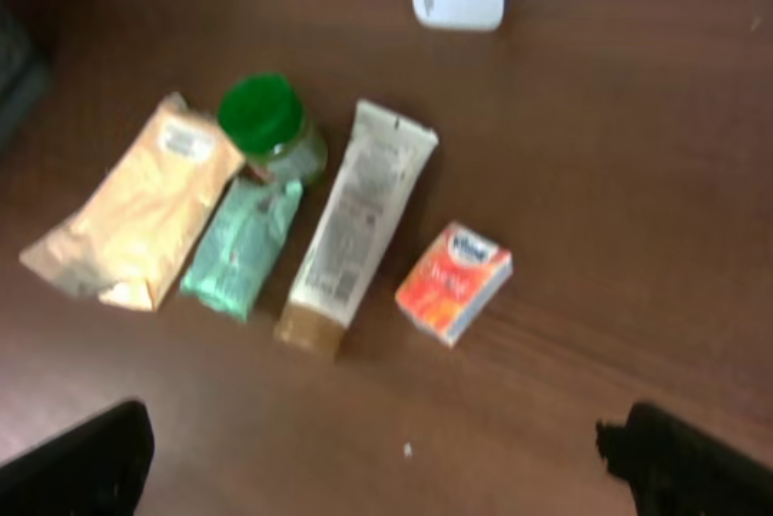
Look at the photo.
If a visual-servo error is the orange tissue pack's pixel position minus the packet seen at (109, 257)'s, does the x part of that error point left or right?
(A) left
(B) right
B
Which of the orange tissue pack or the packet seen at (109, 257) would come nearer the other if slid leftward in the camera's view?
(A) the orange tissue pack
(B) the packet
A
